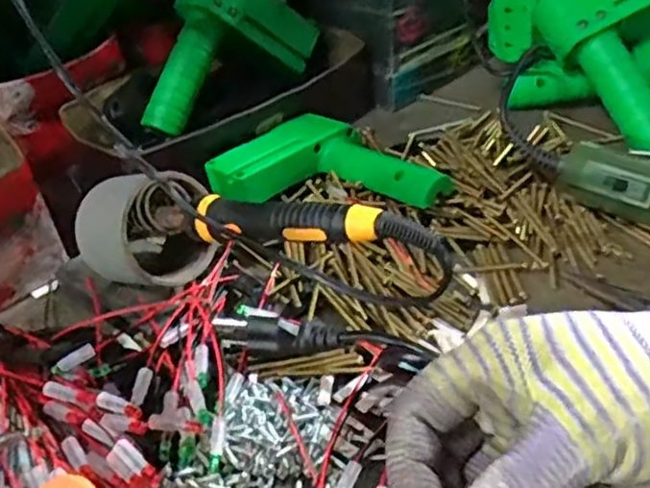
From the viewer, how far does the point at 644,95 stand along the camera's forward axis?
489 mm

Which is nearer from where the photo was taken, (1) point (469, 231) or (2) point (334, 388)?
(2) point (334, 388)

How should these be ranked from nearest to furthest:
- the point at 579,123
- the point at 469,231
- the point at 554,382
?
the point at 554,382 → the point at 469,231 → the point at 579,123

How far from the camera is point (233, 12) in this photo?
52.3 centimetres

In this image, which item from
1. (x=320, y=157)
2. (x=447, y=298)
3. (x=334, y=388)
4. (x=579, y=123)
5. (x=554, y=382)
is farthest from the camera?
(x=579, y=123)

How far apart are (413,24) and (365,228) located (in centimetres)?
31.2

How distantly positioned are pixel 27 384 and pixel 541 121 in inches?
17.29

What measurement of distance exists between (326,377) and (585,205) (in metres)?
0.216

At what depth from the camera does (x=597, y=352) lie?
22.9 cm

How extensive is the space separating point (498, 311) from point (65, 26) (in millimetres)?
396

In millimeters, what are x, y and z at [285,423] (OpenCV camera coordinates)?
(-20, 90, 334)

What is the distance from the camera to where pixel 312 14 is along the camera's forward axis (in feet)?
1.856

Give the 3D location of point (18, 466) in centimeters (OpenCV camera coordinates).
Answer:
(-13.4, 9.7, 29.0)

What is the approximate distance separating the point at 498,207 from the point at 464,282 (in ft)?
0.236

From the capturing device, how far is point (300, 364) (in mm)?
364

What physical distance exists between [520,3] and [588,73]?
8.2cm

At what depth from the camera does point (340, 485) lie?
308mm

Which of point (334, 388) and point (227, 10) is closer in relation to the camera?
point (334, 388)

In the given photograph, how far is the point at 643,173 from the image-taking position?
1.326 feet

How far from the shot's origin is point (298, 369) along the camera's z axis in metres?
0.363

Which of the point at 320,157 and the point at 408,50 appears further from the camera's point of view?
the point at 408,50

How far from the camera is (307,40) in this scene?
0.561 meters

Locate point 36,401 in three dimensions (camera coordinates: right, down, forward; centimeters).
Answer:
(-14.3, 7.8, 32.8)
